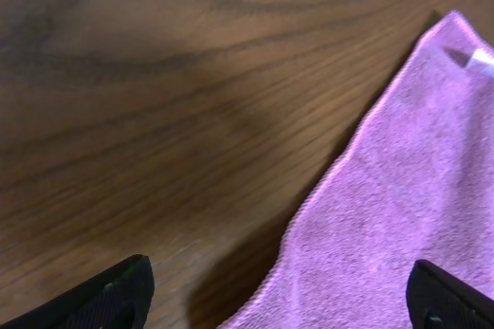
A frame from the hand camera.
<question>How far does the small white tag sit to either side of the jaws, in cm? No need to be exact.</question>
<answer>14 cm to the right</answer>
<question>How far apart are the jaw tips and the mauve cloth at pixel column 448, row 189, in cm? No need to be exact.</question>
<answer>~14 cm</answer>
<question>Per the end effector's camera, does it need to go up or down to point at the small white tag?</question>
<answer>up</answer>
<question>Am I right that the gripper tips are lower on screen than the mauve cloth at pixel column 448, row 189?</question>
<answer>yes</answer>
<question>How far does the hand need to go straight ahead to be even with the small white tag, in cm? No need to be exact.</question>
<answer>~14 cm</answer>
